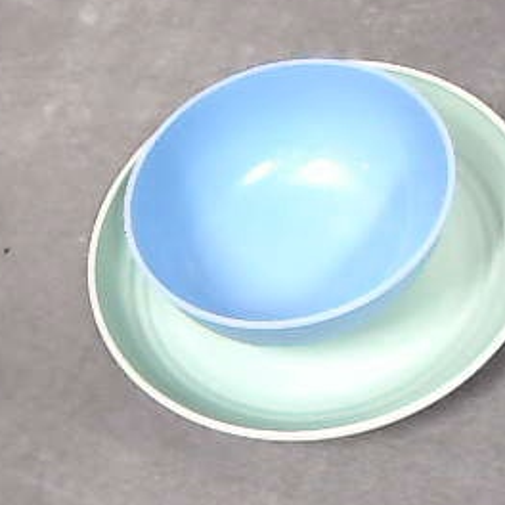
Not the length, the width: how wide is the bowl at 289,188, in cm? around 13.2 cm
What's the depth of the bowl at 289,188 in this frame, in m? around 0.430 m
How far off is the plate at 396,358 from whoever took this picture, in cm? around 37.1 cm
